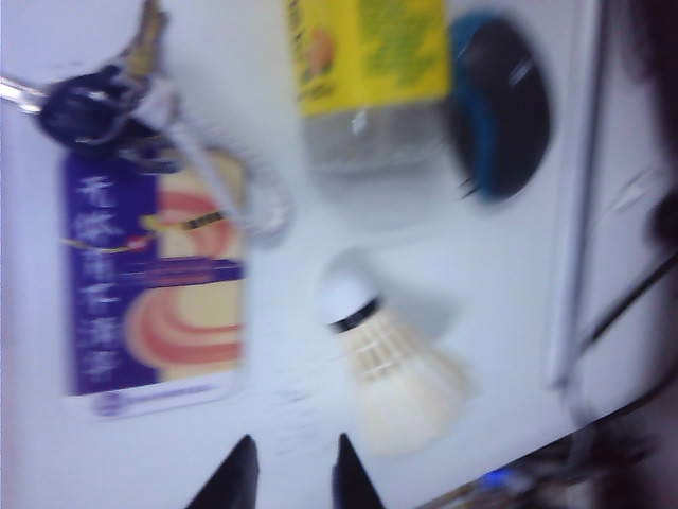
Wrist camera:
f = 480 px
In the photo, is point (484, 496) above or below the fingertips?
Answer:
Below.
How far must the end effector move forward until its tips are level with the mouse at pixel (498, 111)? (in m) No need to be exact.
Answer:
0.18 meters.
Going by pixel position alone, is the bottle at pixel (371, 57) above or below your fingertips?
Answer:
Above.
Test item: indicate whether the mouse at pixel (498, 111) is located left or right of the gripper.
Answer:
Right.
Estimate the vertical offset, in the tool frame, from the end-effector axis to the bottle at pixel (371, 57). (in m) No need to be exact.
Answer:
Up: 0.05 meters.
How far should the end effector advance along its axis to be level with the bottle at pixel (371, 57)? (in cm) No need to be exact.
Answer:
12 centimeters.
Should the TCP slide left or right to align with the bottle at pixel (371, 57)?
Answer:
Right.
